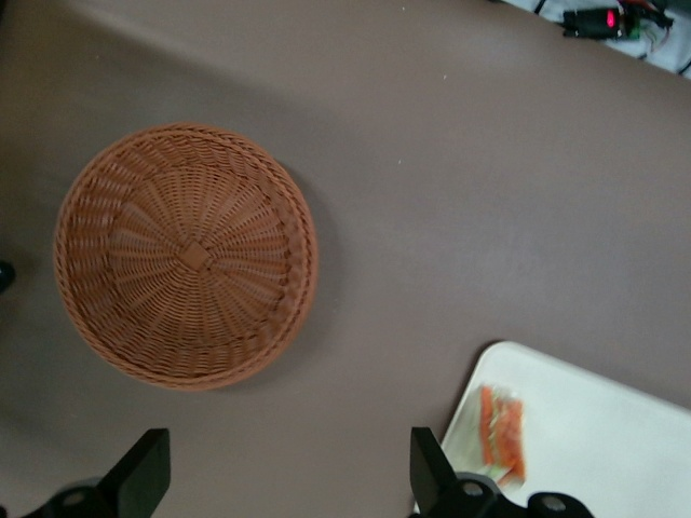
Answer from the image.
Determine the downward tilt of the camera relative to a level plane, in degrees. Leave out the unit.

87

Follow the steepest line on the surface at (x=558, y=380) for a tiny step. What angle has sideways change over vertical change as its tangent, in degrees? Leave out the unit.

90

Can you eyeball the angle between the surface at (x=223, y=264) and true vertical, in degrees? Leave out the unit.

87

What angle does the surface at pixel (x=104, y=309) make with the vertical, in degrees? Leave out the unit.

37

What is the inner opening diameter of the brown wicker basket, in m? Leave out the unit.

0.272

